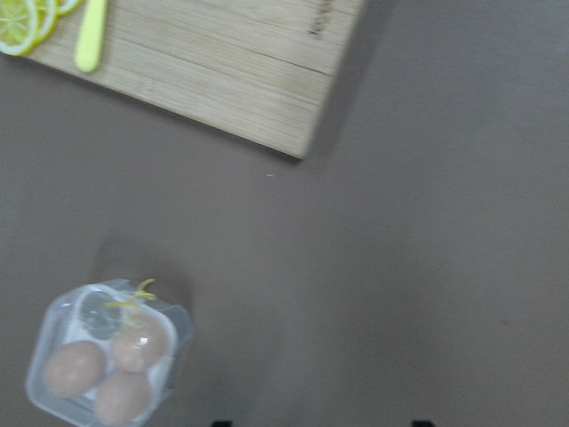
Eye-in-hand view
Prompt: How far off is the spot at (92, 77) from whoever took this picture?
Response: 35.7 centimetres.

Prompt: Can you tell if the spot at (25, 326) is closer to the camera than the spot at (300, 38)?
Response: No.

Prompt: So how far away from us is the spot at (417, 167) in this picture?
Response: 30.9 centimetres.

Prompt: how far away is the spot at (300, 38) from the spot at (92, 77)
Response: 18.6 centimetres.

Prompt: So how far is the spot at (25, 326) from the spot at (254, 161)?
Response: 28.8 centimetres.

